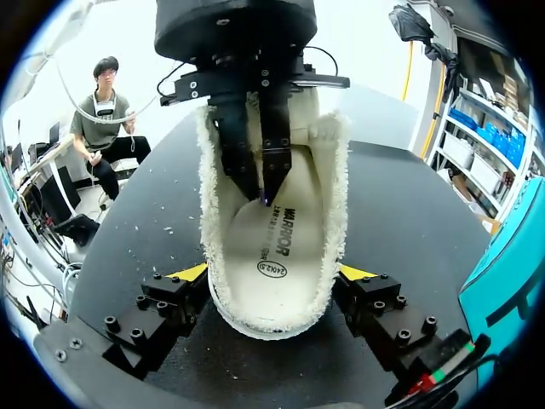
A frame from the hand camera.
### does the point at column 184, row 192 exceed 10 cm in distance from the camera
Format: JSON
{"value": true}

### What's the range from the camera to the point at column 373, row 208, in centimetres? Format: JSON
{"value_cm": 19.2}

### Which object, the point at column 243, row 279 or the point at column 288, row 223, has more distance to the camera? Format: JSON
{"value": "point at column 288, row 223"}

